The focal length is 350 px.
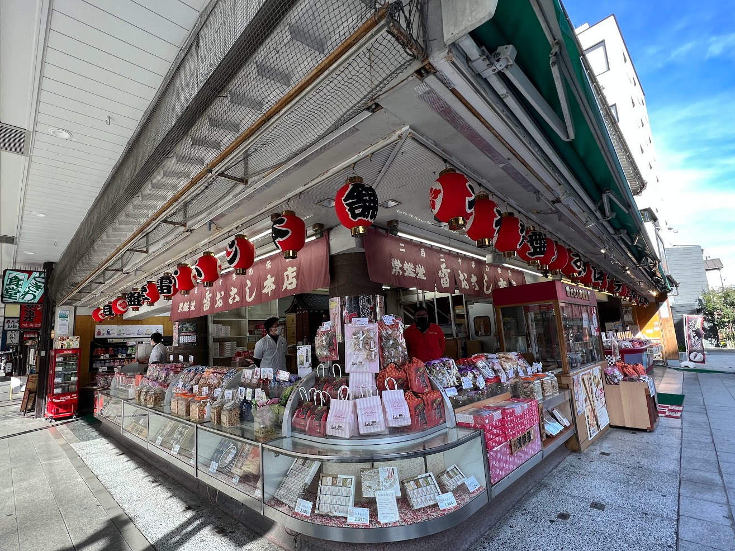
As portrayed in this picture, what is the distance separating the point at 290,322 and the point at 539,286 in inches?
275

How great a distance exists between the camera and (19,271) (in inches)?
323

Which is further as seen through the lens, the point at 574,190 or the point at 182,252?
the point at 182,252

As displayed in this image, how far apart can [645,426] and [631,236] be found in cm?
356

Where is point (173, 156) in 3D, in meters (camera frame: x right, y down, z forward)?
(-1.82, -1.10, 3.21)

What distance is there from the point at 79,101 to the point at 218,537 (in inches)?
176

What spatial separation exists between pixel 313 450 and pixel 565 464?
3.77m

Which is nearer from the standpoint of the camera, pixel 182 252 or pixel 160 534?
pixel 160 534

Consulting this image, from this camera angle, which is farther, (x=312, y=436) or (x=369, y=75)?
(x=312, y=436)

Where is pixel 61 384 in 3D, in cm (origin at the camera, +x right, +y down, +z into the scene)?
(-870, 310, 923)

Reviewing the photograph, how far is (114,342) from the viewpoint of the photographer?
11795 mm

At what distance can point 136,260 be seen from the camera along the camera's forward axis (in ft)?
21.4

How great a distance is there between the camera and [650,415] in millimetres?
6161

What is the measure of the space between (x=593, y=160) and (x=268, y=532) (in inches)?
198

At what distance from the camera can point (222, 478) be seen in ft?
10.5

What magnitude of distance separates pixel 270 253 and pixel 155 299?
9.52ft

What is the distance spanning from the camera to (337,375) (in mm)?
3763

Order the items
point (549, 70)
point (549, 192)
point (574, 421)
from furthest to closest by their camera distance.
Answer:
point (574, 421), point (549, 192), point (549, 70)

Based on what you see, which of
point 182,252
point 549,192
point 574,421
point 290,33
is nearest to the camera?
point 290,33

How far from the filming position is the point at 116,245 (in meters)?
5.13

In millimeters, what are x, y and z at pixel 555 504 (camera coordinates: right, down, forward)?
(1879, 2338, 3619)

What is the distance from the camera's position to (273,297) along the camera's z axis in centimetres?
568

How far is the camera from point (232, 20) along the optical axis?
7.73ft
